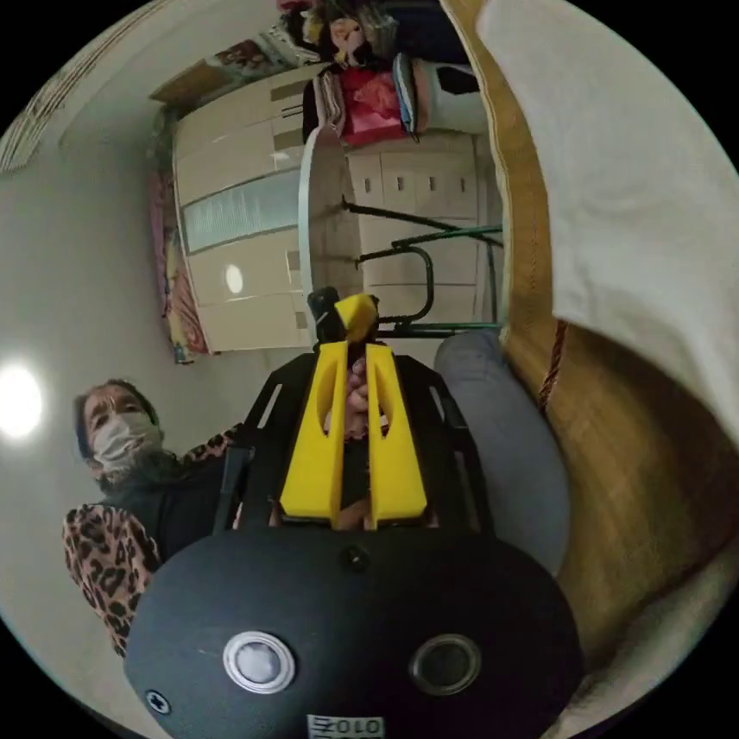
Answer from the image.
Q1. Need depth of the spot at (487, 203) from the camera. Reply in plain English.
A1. About 4.6 ft from the camera.

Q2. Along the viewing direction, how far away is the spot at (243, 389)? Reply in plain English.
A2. 10.4 ft, roughly.

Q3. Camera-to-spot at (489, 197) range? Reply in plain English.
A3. About 4.4 ft from the camera.

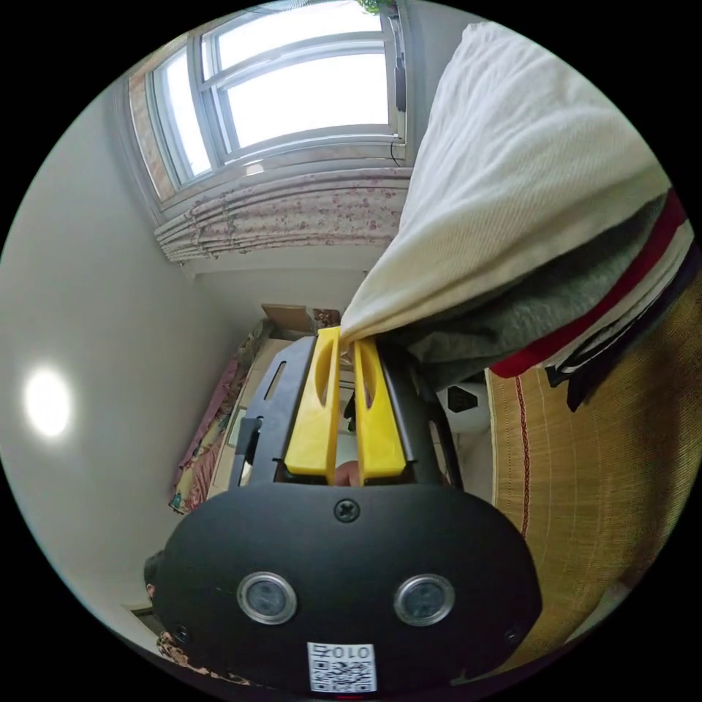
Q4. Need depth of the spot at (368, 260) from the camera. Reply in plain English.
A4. About 5.0 ft from the camera.

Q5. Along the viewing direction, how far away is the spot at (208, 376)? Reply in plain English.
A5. 7.3 ft, roughly.

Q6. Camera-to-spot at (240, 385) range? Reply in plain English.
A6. About 7.3 ft from the camera.

